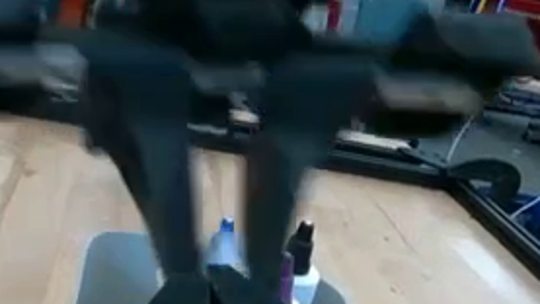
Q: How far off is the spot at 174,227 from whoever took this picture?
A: About 171 millimetres
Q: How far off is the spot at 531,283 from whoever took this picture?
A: About 623 millimetres
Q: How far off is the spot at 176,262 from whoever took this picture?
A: About 170 millimetres
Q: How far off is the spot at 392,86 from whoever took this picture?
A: About 214 millimetres
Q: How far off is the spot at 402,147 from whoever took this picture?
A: About 873 millimetres
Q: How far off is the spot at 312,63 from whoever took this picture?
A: About 192 millimetres
